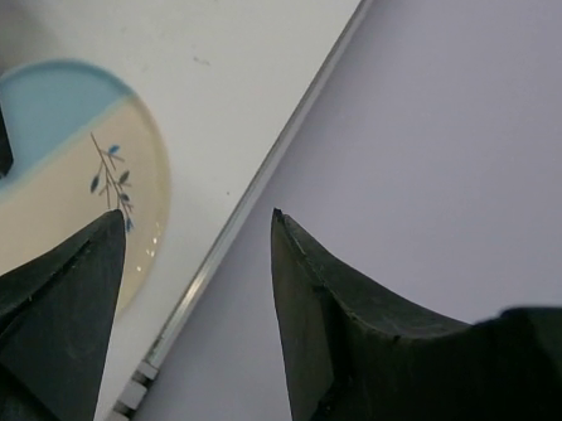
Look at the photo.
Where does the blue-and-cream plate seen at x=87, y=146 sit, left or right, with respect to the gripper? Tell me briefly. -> left
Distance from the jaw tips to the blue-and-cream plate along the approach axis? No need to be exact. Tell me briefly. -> Roughly 166 mm ahead of the tips.
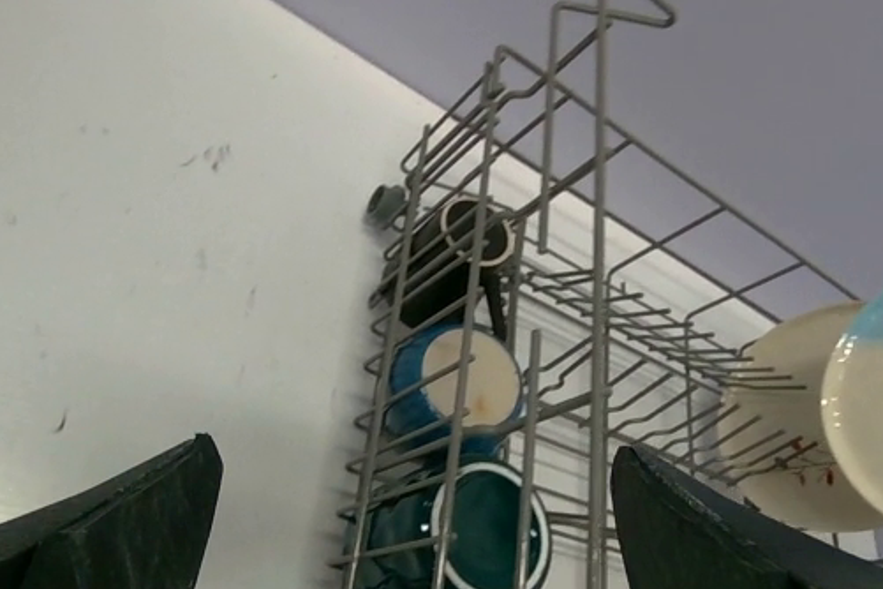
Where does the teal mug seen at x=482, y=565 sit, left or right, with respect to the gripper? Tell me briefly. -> right
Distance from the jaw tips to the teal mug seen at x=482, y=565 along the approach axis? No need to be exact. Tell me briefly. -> Roughly 60 mm ahead of the tips.
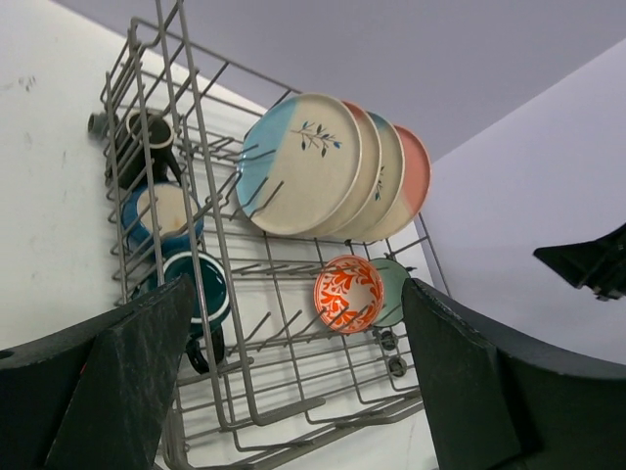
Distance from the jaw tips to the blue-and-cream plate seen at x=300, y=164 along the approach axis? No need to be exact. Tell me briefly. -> Roughly 343 mm ahead of the tips.
